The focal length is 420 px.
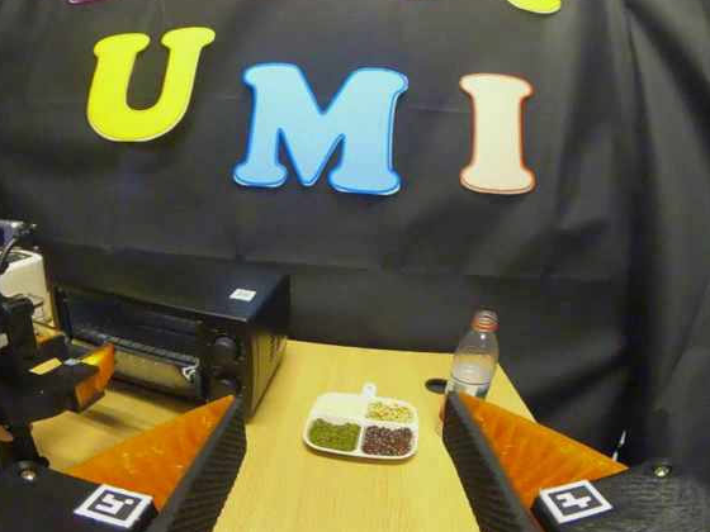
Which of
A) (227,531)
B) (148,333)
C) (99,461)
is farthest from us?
(148,333)

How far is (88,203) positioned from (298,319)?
598 mm

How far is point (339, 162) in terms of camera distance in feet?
2.60

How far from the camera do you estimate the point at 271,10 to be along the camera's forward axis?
2.433 feet

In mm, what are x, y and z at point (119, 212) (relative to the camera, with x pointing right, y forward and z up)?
(-544, 823, 132)

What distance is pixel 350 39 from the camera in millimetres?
753

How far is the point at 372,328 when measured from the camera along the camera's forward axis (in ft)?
2.77

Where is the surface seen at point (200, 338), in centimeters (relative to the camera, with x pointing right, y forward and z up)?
(-19.5, 48.7, -10.9)

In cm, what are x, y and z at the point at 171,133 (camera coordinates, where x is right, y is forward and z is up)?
(-40.7, 79.3, 32.8)

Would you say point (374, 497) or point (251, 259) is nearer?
point (374, 497)

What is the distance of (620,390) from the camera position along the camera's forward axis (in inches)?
32.18

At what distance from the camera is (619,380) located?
817 millimetres

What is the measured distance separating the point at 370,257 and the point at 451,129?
0.34 metres

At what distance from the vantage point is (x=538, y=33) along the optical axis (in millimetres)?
743

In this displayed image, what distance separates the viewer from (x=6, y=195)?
0.77 m

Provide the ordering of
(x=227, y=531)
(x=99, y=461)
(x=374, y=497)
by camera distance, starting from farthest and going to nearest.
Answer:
(x=374, y=497) > (x=227, y=531) > (x=99, y=461)

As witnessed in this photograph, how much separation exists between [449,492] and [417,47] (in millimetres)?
910

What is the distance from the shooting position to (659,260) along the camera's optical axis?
2.266 ft

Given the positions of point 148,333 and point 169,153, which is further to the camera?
point 169,153

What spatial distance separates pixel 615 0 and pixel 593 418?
1.25 metres

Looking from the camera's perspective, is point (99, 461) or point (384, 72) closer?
point (99, 461)

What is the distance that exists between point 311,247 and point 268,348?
0.30 meters

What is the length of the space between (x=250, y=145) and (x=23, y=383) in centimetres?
67.8
